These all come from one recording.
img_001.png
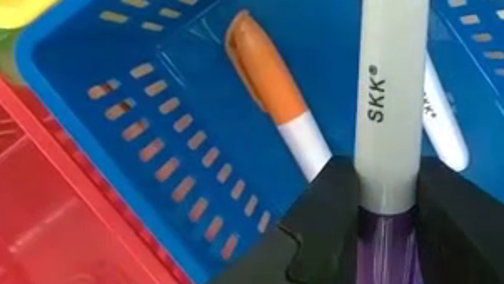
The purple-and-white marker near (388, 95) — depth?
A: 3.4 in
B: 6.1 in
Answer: A
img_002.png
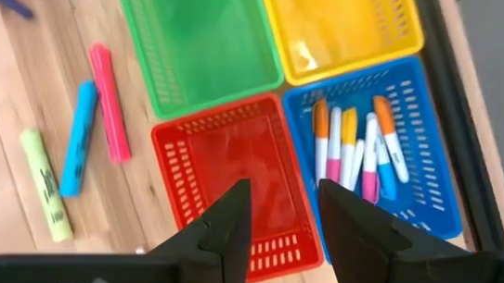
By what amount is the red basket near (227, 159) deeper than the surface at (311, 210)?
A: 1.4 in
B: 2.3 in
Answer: B
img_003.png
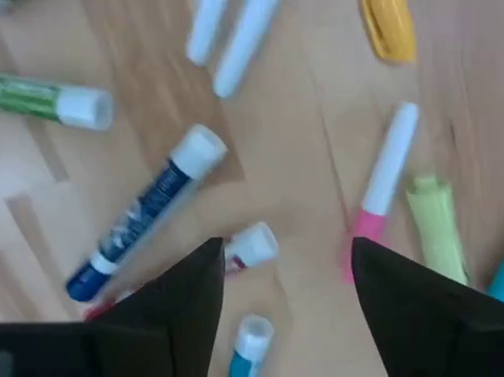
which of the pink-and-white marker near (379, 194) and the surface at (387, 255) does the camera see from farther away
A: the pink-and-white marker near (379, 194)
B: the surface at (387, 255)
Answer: A
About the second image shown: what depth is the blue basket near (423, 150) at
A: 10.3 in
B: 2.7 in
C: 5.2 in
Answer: A
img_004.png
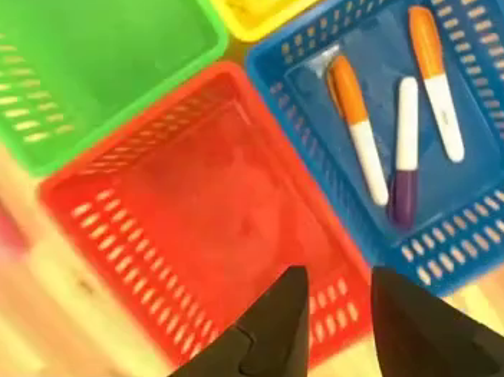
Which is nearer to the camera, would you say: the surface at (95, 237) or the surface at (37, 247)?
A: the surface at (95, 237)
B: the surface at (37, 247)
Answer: A
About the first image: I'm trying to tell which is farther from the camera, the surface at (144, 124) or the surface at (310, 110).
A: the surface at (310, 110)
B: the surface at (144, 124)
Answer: A
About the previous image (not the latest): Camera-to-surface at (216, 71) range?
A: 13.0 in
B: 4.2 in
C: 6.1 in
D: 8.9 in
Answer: C
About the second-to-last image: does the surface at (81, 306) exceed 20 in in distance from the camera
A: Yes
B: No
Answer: B
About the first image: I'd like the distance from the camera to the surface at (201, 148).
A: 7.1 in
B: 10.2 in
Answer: A
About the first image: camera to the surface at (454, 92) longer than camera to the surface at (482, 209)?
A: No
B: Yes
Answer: B
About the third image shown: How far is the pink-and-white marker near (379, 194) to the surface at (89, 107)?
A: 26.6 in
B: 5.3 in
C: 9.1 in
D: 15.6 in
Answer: B
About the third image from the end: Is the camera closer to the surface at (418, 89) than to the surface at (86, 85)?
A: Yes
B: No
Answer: A
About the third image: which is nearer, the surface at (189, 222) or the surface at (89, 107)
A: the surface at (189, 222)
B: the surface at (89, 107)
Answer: B
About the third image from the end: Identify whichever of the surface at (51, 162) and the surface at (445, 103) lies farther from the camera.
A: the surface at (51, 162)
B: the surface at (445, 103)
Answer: A
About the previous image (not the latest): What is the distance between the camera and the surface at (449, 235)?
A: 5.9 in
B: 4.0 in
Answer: A
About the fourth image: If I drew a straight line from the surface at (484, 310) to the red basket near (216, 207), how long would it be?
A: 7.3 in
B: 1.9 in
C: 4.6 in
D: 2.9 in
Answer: A
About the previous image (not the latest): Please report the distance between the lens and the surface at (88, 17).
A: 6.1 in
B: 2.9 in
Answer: A
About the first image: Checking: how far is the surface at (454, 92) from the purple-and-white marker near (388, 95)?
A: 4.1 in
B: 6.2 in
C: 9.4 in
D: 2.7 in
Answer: A
